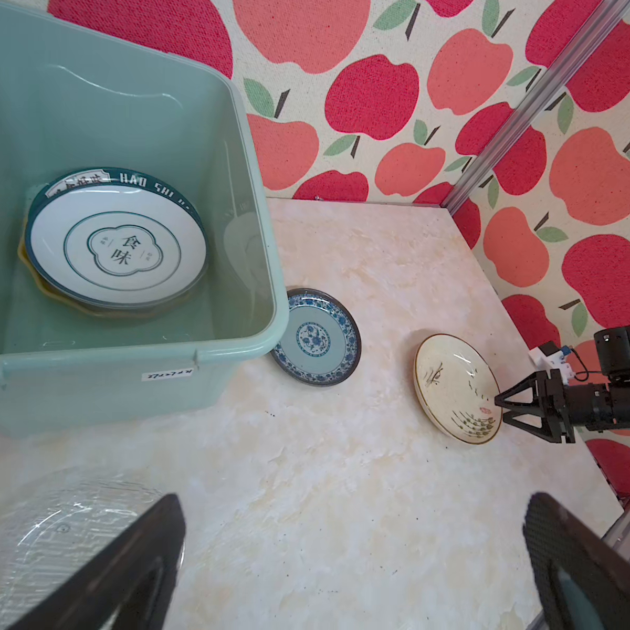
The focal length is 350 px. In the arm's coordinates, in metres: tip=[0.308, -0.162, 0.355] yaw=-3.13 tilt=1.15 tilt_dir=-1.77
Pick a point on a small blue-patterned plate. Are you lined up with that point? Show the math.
Small blue-patterned plate: pixel (316, 353)
Spot straight below the gripper: (203, 571)
Gap right in the picture ~ 0.099 m
Gap up in the picture ~ 0.248 m
Picture right, in the arm's axes = (cos(yaw), sin(yaw)) = (cos(-3.13), sin(-3.13)) = (-1.000, -0.012)
Picture up, in the arm's axes = (-sin(yaw), cos(yaw)) = (0.012, -1.000)
Move = gap right * picture right + gap up * picture up = 0.099 * (-1.000, -0.012) + 0.248 * (0.012, -1.000) = (-0.096, -0.249) m
Goal = tip + move = (0.308, -0.162) + (-0.096, -0.249) = (0.212, -0.411) m
Length of the move = sqrt((-0.096)**2 + (-0.249)**2) = 0.267 m
Lined up (within 0.02 m)? 0.267 >= 0.02, so no
